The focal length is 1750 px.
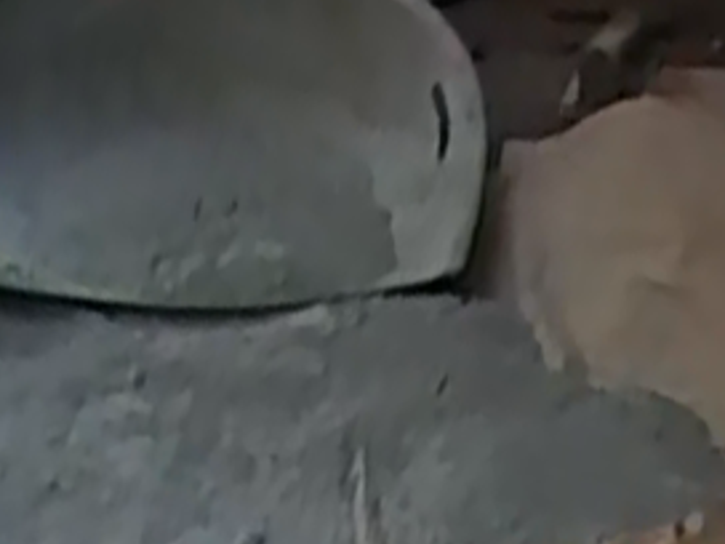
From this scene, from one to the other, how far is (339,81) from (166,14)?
0.151 metres

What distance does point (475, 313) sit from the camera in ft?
4.013

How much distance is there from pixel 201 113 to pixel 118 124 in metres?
0.064

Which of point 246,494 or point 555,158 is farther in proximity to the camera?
point 555,158

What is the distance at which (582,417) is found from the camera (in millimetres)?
1087

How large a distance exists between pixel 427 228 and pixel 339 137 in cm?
19.6

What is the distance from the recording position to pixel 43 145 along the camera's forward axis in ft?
4.584

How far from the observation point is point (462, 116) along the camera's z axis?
1.378 meters

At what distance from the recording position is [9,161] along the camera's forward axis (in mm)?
1391

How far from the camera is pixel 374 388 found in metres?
1.114

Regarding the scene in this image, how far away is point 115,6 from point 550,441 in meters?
0.599

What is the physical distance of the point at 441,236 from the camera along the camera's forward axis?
129.0 cm

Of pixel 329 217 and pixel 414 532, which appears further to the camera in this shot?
pixel 329 217

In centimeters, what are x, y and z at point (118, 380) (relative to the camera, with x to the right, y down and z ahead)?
(-15.6, 6.9, 115.0)

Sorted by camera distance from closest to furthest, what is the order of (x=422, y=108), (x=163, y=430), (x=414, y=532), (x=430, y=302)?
(x=414, y=532) → (x=163, y=430) → (x=430, y=302) → (x=422, y=108)

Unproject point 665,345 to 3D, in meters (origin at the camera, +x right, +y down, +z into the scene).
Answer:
(0.203, 0.050, 1.162)

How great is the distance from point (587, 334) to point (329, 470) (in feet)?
0.851

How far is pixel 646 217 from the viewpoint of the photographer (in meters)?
1.234

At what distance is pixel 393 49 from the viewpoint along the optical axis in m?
1.406

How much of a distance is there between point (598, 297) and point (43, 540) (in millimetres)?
433

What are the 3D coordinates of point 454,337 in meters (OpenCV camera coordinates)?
(0.062, 0.044, 1.179)

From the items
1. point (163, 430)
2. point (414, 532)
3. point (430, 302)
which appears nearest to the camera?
point (414, 532)

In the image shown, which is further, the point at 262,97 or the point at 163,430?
the point at 262,97
